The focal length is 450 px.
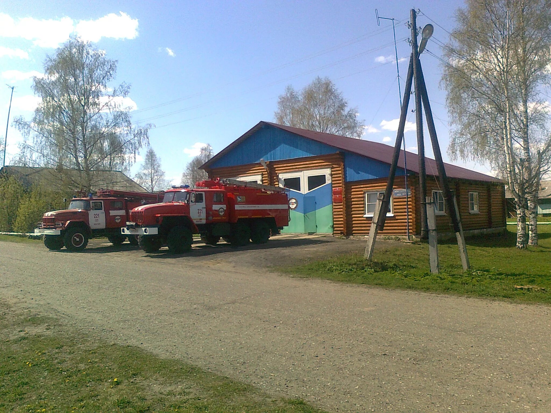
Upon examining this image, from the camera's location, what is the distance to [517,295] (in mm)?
8656

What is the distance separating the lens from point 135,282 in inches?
417

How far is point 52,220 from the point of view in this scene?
1923cm

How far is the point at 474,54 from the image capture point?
19.3 metres

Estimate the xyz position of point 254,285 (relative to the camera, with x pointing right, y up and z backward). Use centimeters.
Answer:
(-46, -178, -1009)

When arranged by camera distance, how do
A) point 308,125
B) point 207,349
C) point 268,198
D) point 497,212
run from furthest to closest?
point 308,125 → point 497,212 → point 268,198 → point 207,349

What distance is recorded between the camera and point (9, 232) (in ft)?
104

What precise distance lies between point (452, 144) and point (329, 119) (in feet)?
91.6

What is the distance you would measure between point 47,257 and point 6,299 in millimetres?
7721

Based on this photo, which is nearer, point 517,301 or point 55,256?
point 517,301

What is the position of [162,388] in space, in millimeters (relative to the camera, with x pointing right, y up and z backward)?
(-1103, -1776, -4387)

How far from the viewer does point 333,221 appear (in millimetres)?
22125

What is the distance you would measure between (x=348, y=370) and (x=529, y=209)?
18228mm

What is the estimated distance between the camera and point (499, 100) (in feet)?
62.2

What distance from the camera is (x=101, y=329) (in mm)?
6668

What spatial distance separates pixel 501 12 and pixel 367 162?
831 centimetres

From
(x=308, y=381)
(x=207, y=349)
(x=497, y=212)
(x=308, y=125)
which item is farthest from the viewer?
(x=308, y=125)

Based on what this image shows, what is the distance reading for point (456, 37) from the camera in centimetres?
1984

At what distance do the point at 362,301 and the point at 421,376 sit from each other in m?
3.76

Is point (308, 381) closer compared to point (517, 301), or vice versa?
point (308, 381)

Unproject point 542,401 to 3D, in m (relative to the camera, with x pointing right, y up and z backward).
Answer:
(2.35, -1.72, -3.96)

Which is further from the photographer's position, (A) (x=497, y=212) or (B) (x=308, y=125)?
(B) (x=308, y=125)

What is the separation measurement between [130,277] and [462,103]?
629 inches
